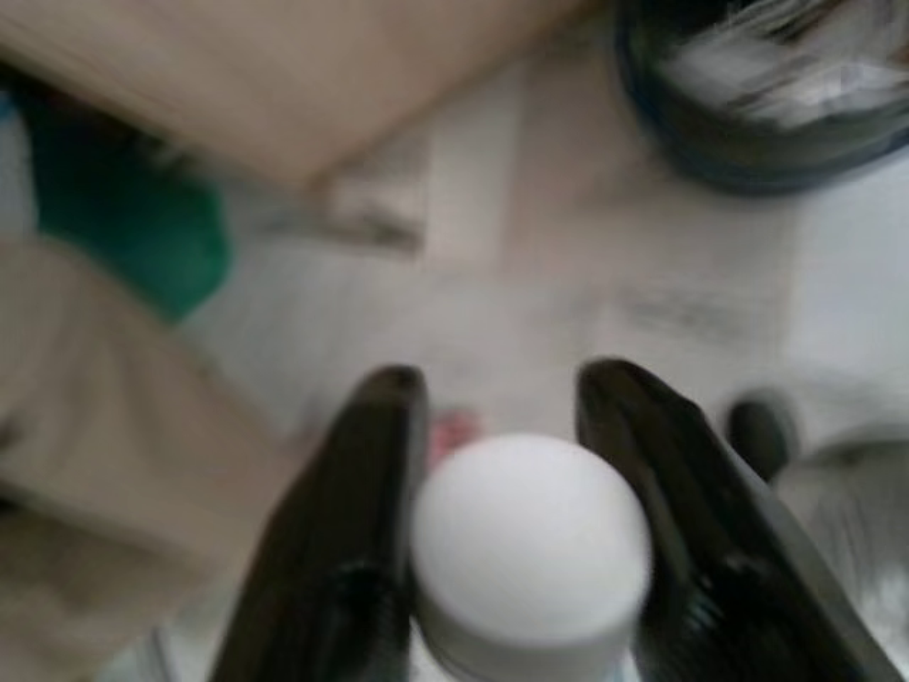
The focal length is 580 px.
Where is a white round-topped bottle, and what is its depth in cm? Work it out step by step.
Position in the image: (529, 547)
Opposite edges: (412, 557), (651, 557)
Apparent size = 651 - 412 = 239 px
Physical size ≈ 2.6 cm
Distance = focal length × physical size / apparent size = 580 × 2.6 / 239 = 6.3 cm
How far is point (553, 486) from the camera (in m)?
0.068
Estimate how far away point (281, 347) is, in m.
0.839
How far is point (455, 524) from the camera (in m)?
0.067
